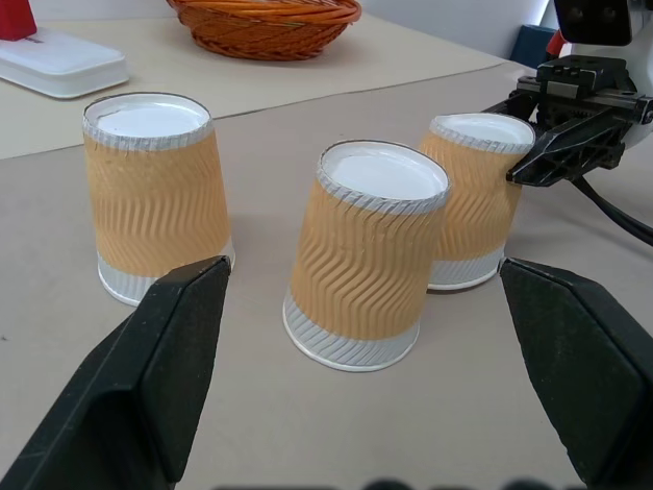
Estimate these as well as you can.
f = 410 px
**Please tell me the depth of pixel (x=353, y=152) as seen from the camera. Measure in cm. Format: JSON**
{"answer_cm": 17.8}

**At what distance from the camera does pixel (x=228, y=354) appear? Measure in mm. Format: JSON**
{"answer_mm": 191}

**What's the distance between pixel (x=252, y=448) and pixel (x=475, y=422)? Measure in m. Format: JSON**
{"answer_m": 0.096}

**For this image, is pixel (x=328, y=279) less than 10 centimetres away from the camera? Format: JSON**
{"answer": false}

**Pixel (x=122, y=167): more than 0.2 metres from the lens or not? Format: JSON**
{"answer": false}

